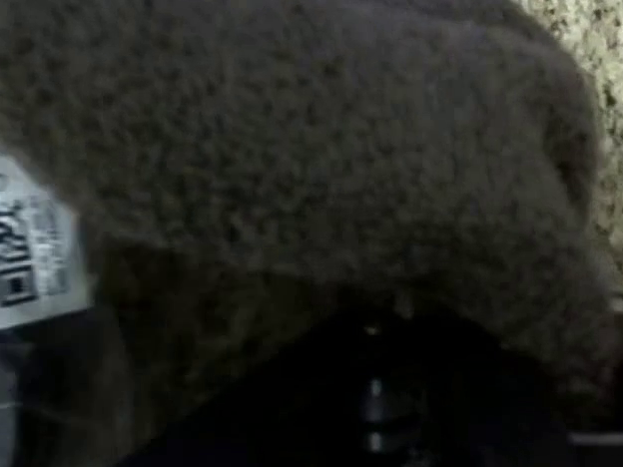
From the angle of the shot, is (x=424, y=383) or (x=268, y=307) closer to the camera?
(x=424, y=383)

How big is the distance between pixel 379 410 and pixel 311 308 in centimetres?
17.1

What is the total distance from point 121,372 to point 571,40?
9.46 inches

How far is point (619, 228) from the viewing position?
1.166 feet

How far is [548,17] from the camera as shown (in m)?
0.320

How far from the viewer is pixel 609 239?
1.160 feet

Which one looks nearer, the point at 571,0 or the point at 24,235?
the point at 24,235

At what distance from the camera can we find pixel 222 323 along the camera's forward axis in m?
0.278

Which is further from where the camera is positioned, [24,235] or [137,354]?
[137,354]

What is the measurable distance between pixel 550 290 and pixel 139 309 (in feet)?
0.614

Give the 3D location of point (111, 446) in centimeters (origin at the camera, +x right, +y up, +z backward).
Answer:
(-6.3, -6.8, -24.4)

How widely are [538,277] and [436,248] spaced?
1.6cm

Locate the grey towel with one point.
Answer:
(294,89)

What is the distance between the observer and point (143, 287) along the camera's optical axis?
0.264m

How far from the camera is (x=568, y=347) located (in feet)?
0.349

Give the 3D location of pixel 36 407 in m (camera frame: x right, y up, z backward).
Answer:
(-0.080, -0.051, -0.226)

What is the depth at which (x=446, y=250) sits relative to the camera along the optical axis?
0.333ft

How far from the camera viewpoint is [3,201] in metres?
0.211
